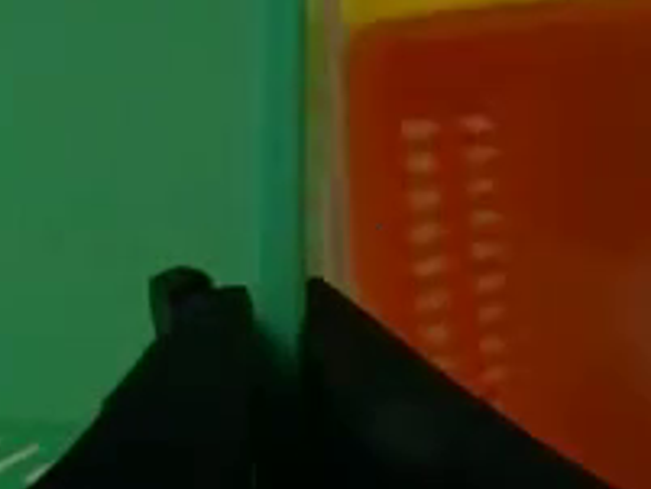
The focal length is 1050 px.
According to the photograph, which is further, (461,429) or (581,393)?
(581,393)

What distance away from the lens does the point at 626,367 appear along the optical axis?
24.7 cm

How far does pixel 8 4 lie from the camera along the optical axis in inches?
7.04

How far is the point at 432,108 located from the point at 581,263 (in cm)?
6.6

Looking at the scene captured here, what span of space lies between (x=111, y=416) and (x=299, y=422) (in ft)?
0.067

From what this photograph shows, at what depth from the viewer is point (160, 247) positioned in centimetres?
16.9

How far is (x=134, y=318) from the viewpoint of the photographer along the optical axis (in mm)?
170

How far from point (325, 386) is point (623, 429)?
182 mm

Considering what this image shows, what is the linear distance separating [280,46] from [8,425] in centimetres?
10.1

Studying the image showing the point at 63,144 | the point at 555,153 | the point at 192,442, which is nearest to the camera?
the point at 192,442

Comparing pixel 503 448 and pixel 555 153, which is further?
pixel 555 153

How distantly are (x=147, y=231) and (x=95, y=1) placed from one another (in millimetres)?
41

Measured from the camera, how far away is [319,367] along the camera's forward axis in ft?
0.276

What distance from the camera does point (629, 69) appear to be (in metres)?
0.230

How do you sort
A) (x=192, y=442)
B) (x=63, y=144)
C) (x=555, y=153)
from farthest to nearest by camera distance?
(x=555, y=153) → (x=63, y=144) → (x=192, y=442)

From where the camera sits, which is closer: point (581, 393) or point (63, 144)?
point (63, 144)

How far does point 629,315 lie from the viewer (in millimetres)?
246

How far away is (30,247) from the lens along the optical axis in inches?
6.91

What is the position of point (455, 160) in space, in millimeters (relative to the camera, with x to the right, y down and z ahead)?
(25, -17, 211)

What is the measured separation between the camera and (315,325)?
0.301ft

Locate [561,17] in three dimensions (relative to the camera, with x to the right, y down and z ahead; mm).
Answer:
(41, -40, 190)

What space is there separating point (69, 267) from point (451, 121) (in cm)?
8.1

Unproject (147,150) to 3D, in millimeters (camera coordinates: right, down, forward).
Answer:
(-30, -15, 170)
